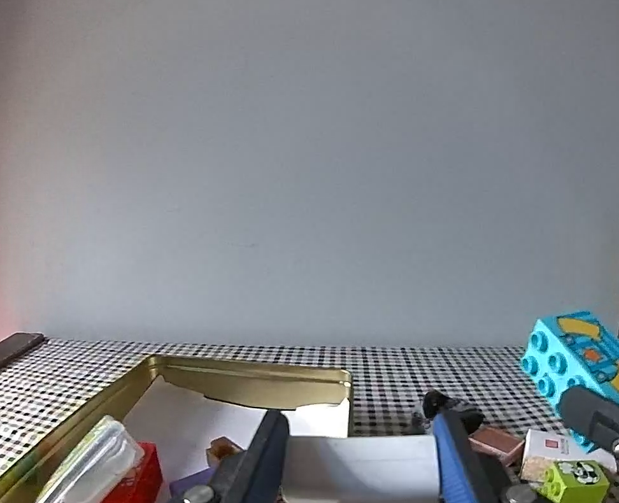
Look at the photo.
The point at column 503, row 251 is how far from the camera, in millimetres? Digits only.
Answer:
512
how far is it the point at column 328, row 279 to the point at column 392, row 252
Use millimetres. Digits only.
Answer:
93
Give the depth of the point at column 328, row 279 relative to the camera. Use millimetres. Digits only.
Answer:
521
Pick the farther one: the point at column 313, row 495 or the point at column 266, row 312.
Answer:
point at column 266, row 312
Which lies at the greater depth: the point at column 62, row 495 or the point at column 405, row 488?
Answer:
point at column 62, row 495
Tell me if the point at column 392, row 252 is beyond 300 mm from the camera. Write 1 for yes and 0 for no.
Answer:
1
